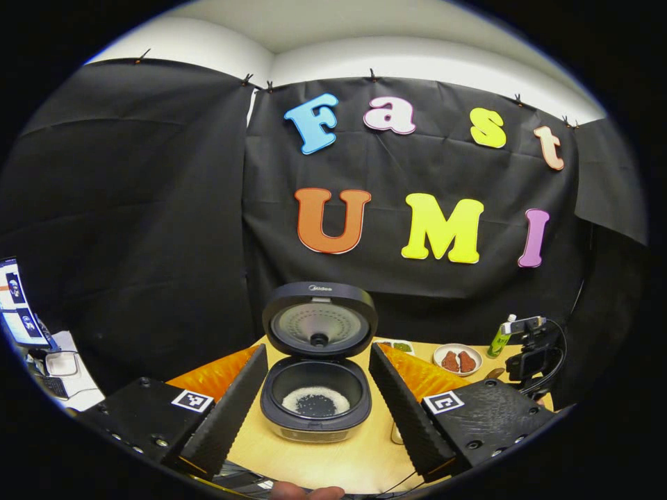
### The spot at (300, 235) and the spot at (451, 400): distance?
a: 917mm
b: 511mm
a

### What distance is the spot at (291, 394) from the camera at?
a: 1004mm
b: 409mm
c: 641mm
b

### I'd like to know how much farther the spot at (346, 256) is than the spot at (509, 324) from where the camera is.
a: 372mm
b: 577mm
a

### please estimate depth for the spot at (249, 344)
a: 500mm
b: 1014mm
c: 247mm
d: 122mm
b

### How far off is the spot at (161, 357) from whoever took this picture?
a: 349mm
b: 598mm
b

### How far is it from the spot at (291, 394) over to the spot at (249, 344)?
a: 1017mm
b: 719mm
b

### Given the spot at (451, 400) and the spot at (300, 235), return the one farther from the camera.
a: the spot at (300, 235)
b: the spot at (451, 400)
a

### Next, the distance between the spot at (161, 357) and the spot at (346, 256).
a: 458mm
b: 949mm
b

